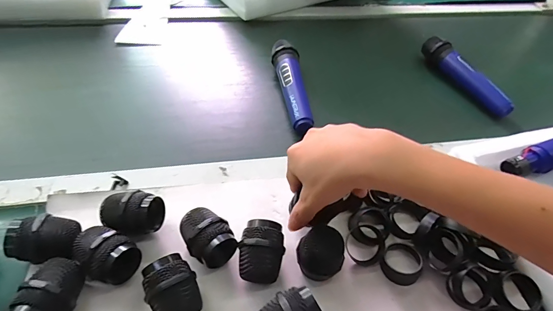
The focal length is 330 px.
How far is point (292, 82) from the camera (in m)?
0.53
